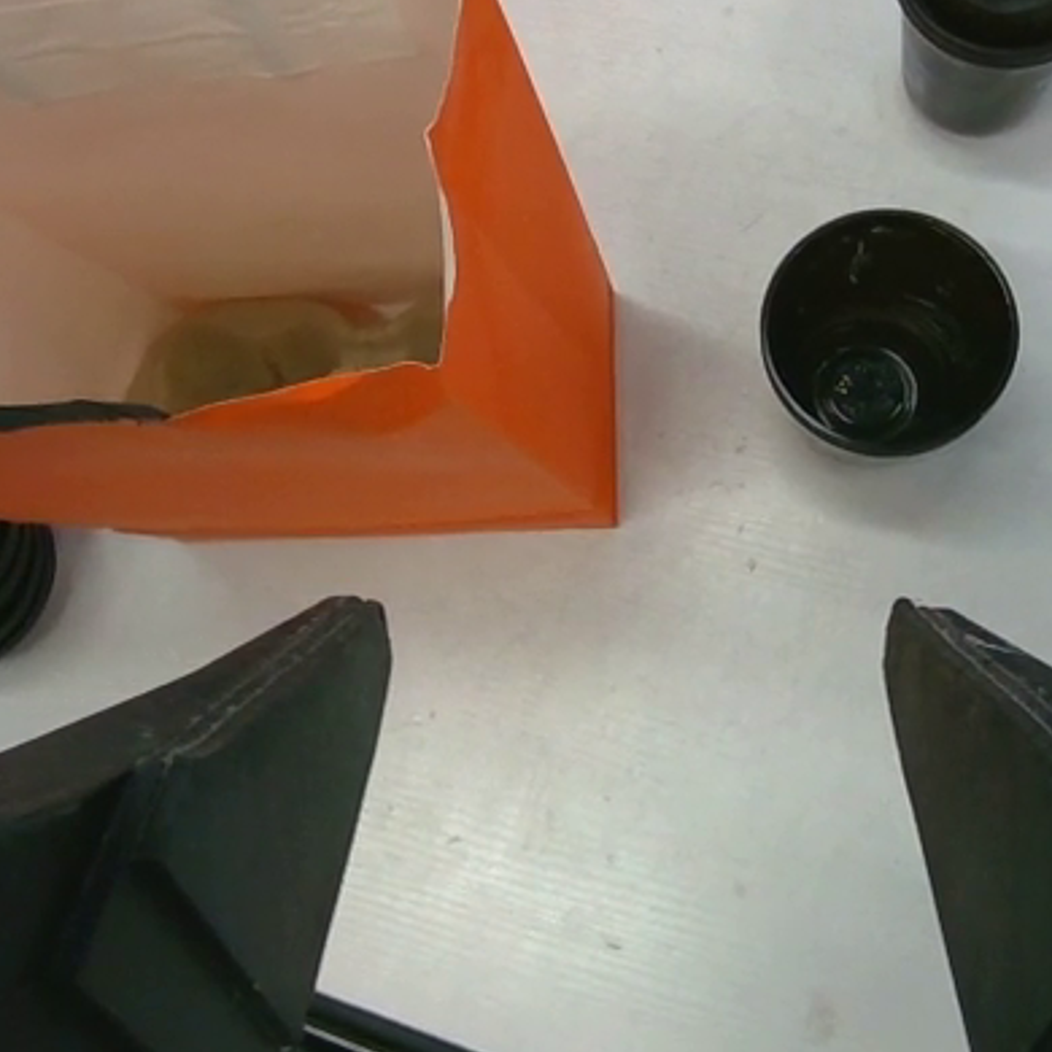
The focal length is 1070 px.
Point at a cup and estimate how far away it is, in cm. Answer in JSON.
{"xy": [891, 319], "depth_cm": 44.3}
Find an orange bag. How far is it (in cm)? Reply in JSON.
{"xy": [122, 141], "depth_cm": 32.3}
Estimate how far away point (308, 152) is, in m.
0.335
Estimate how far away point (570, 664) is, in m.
0.460
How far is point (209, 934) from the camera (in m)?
0.086
